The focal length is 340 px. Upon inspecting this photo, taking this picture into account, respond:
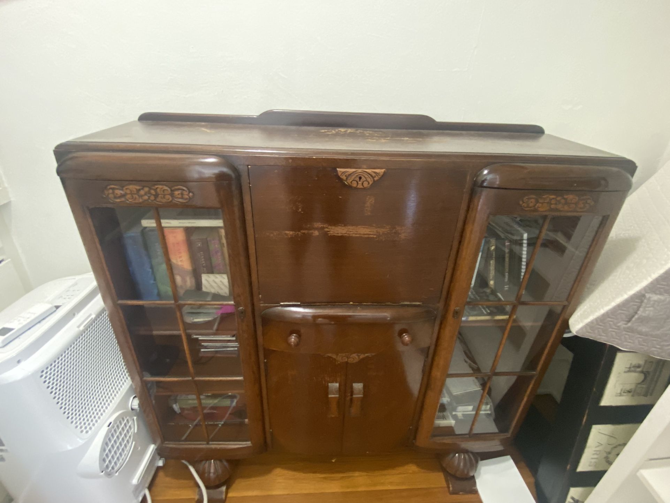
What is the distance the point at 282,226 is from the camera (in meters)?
0.71

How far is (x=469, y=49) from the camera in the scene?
937 mm

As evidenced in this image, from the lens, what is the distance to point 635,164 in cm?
72

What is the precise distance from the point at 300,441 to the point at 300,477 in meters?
0.22

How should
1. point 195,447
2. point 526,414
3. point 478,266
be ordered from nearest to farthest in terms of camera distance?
point 478,266
point 195,447
point 526,414

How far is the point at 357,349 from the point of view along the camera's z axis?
2.75 ft

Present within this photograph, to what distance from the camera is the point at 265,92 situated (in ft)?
3.12

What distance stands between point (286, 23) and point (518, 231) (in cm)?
79

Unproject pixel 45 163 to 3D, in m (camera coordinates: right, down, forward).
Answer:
(-0.84, -0.25, 0.99)

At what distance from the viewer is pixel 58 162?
66cm

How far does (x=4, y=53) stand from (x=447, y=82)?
3.84 feet

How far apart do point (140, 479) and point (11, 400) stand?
0.46 meters

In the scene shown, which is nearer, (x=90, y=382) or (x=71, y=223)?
(x=90, y=382)

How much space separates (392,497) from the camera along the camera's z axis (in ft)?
3.58

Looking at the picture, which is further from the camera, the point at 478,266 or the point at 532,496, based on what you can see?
the point at 532,496

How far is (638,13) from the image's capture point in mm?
940

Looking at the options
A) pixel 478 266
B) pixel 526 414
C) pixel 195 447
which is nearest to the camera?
pixel 478 266

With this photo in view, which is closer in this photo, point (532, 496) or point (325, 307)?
point (325, 307)

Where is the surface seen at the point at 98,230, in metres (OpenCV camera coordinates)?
(-0.50, -0.04, 0.72)

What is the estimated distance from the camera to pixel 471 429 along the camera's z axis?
1.04 m

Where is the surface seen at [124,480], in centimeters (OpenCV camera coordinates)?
(-59, 64, 95)

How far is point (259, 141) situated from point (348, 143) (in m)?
0.19

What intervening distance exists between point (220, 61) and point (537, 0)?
0.86 meters
